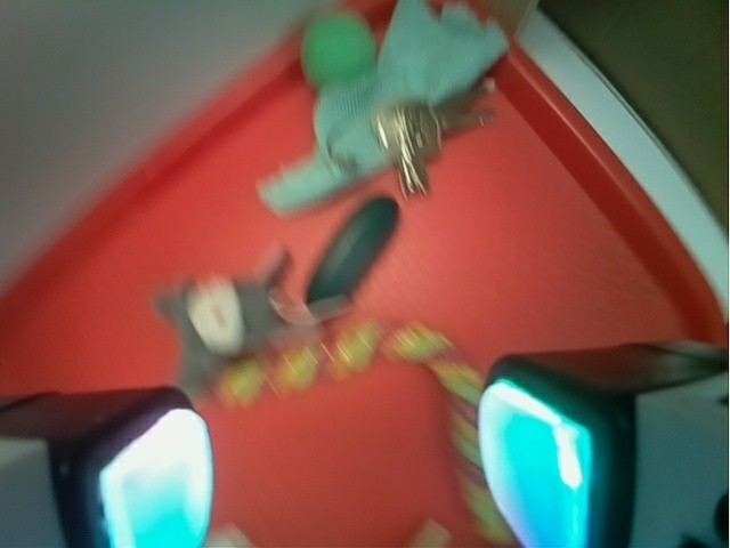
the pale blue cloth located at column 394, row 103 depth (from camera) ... 21 centimeters
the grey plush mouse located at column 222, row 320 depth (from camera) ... 20 centimeters
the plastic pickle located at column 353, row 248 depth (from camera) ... 21 centimeters
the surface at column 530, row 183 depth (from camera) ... 21 centimeters
